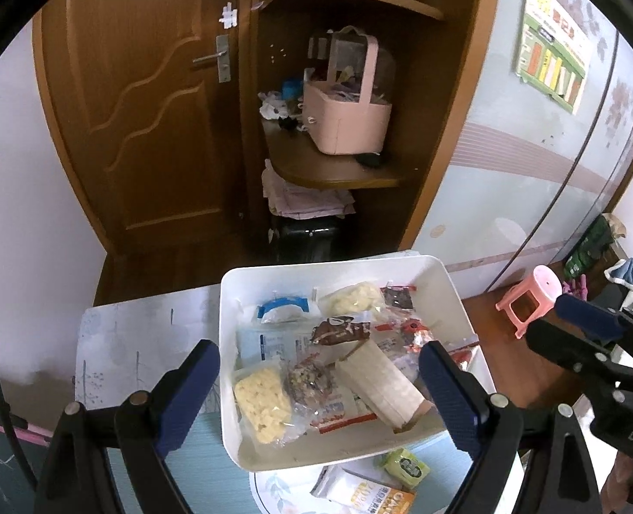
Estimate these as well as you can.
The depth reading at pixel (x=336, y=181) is 57 cm.
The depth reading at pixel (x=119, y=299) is 105 cm.
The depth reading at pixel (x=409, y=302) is 40 cm.
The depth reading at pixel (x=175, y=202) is 111 cm.
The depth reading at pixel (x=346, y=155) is 65 cm.
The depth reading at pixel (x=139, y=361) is 31 cm.
